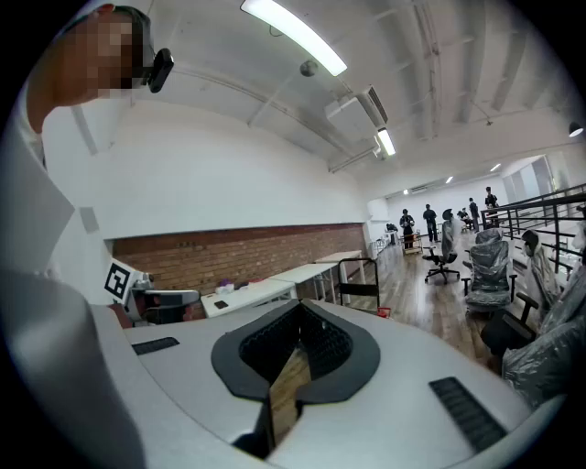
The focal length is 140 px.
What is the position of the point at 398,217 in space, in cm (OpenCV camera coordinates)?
(415.4, -73.0, 519.1)

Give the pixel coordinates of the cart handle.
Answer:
[358, 280]

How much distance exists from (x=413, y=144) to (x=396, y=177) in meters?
1.17

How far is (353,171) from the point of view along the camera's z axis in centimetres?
424.7

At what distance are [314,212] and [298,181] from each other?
63.3cm

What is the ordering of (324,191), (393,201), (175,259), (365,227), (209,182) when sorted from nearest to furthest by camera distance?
1. (175,259)
2. (209,182)
3. (324,191)
4. (365,227)
5. (393,201)

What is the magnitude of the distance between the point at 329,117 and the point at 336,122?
0.519 feet

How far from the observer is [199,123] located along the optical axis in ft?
4.00

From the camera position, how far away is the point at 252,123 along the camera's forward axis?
1.70m

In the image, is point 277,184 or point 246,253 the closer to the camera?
point 246,253

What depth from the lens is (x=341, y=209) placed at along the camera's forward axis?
10.731 feet

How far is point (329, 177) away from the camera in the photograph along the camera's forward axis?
3.16m

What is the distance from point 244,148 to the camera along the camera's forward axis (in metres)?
1.68

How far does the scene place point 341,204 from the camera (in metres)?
3.35

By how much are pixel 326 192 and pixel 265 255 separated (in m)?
1.93

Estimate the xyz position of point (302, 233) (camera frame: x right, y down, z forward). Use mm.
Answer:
(23, -26, 2400)

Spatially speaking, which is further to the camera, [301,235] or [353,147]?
[353,147]

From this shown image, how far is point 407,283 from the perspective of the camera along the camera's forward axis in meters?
2.14
